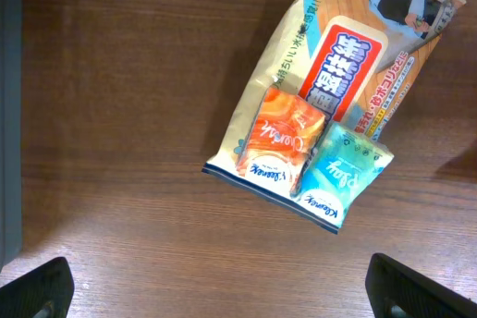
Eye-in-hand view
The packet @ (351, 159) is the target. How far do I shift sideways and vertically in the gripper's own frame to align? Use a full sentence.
The alignment correction needed for the packet @ (351, 159) in the gripper's frame is 3.9 inches to the right and 0.9 inches down.
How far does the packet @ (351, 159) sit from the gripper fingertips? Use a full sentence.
The packet @ (351, 159) is located 6.7 inches from the end effector's fingertips.
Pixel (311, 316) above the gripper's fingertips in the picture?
No.
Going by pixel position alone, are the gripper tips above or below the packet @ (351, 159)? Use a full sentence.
The gripper tips appear below the packet @ (351, 159) in the image.
